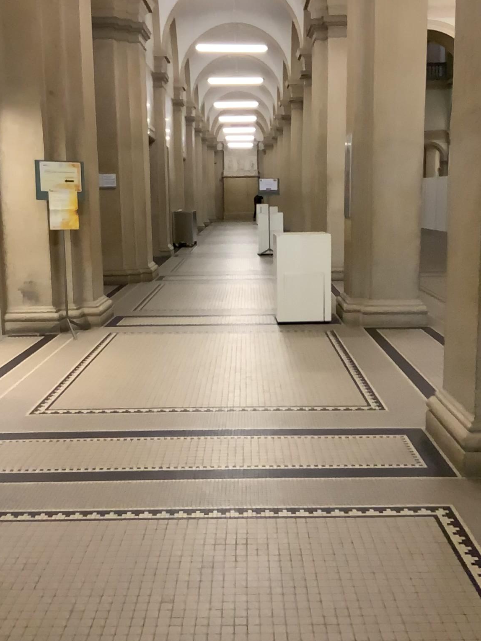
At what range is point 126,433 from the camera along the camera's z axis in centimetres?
414

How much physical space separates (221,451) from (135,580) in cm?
131

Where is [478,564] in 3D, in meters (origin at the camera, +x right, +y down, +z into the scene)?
(0.92, 0.94, 2.65)

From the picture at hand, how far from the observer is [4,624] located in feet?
7.72

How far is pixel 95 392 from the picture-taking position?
4928mm

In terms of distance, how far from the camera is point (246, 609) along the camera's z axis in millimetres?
2410

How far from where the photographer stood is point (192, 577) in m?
2.61

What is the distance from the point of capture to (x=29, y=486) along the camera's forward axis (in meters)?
3.41

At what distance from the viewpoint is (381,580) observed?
2.57 meters

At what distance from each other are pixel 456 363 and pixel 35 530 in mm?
2381

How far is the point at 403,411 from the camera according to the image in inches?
177

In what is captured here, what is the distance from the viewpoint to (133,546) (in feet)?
9.30

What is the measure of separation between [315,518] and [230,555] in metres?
0.49

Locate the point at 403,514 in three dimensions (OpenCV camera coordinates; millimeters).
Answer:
(732, 873, 3074)

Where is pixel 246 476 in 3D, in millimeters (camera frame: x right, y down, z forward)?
(29, 805, 3510)
